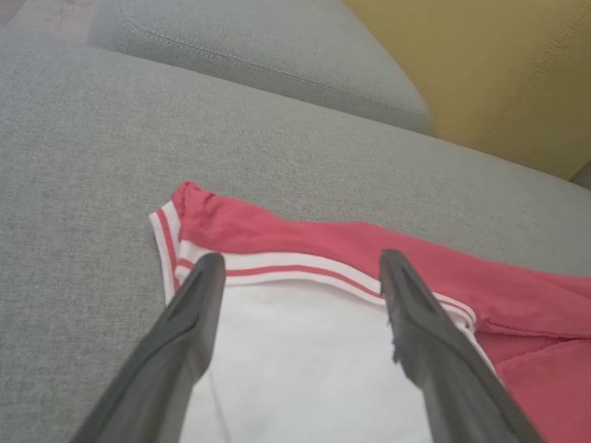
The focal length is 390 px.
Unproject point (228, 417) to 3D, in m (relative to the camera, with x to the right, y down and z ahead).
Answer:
(-0.026, 0.078, 0.152)

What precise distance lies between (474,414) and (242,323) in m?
0.132

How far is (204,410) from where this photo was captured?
15.1 centimetres

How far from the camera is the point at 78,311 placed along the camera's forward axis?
161 millimetres

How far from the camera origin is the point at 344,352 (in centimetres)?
18.5

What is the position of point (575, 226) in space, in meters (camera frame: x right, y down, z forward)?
(0.316, 0.005, 0.433)

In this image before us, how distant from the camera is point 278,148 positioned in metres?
0.306

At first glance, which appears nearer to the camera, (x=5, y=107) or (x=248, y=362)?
(x=248, y=362)

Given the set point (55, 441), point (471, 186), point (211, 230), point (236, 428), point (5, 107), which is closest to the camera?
point (55, 441)

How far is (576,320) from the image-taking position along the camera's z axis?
0.873ft

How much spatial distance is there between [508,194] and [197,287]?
16.36 inches

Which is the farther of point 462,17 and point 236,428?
point 462,17

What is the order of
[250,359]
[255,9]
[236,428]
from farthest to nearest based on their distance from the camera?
1. [255,9]
2. [250,359]
3. [236,428]

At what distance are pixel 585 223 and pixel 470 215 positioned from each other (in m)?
0.222

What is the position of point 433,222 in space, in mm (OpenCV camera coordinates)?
(109, 1, 308)

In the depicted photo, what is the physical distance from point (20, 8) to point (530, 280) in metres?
1.407

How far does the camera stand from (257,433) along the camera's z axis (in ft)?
0.494

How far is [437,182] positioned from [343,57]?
36.8 cm

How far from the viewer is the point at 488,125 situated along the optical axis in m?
0.675

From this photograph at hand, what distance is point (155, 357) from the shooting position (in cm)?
7.2

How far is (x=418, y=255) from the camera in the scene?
0.250m

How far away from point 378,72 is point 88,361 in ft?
2.131

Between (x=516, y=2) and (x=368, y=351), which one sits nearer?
(x=368, y=351)
